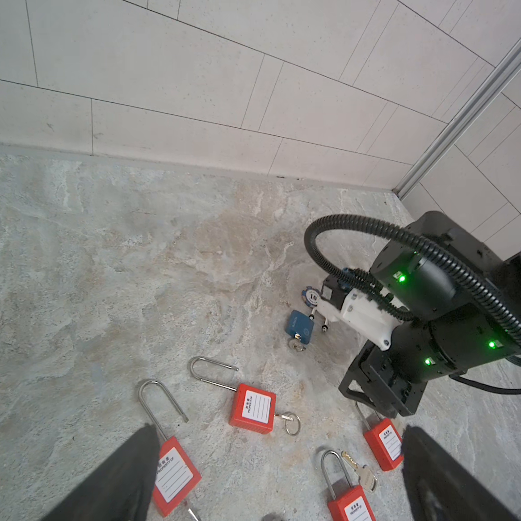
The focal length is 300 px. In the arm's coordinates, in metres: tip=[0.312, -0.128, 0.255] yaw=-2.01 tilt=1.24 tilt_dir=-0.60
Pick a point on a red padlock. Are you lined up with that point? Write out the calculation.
Red padlock: pixel (349, 505)
Where the gripper would land, going straight down: below the picture
Gap right in the picture ≈ 0.186 m
Gap up in the picture ≈ 0.015 m
Picture right, in the arm's axes = (cos(yaw), sin(yaw)) = (cos(-2.01), sin(-2.01)) = (-0.425, -0.905)
Picture up, in the arm's axes = (-sin(yaw), cos(yaw)) = (0.905, -0.425)
Move = gap right · picture right + gap up · picture up = 0.186 · (-0.425, -0.905) + 0.015 · (0.905, -0.425) = (-0.065, -0.175) m
Goal = tip + move = (0.312, -0.128) + (-0.065, -0.175) = (0.247, -0.303) m
Distance to move = √((-0.065)² + (-0.175)²) = 0.187 m
Lined up (within 0.02 m)? 0.187 ≥ 0.02, so no
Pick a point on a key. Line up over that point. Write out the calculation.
Key: pixel (367, 475)
Where the gripper would land, going straight down: below the picture
Gap right in the picture ≈ 0.232 m
Gap up in the picture ≈ 0.046 m
Picture right, in the arm's axes = (cos(yaw), sin(yaw)) = (cos(-2.01), sin(-2.01)) = (-0.425, -0.905)
Picture up, in the arm's axes = (-sin(yaw), cos(yaw)) = (0.905, -0.425)
Move = gap right · picture right + gap up · picture up = 0.232 · (-0.425, -0.905) + 0.046 · (0.905, -0.425) = (-0.057, -0.230) m
Goal = tip + move = (0.312, -0.128) + (-0.057, -0.230) = (0.255, -0.358) m
Distance to move = √((-0.057)² + (-0.230)²) = 0.237 m
Lined up before moving (within 0.02 m)? 0.237 ≥ 0.02, so no
